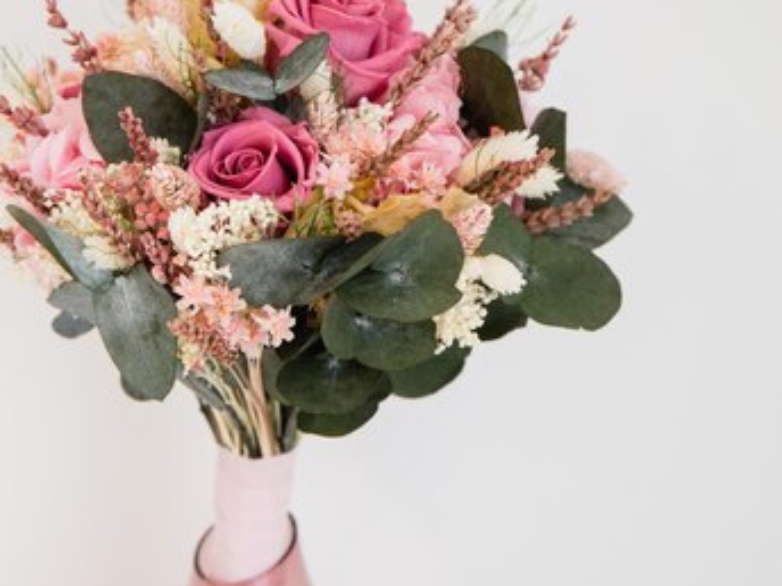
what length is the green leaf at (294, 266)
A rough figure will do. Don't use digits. six centimetres
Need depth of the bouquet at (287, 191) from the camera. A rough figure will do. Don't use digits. sixty-two centimetres
